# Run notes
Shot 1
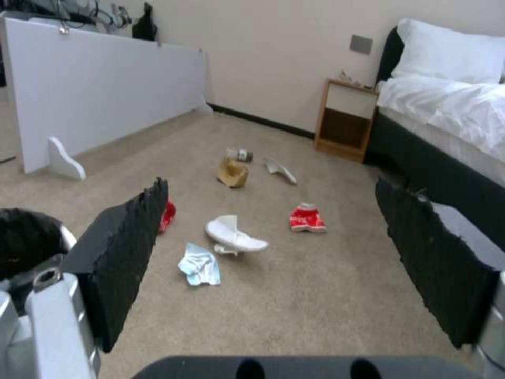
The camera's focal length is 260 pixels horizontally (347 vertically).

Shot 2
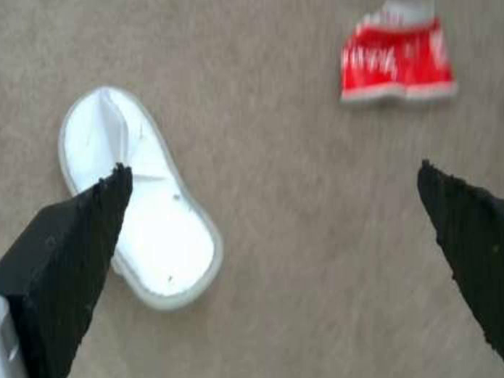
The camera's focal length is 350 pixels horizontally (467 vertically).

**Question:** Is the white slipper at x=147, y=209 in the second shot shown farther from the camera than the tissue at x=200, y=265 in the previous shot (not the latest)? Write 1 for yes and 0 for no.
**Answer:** 0

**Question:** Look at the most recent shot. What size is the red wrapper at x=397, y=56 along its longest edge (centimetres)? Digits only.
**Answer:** 14.5

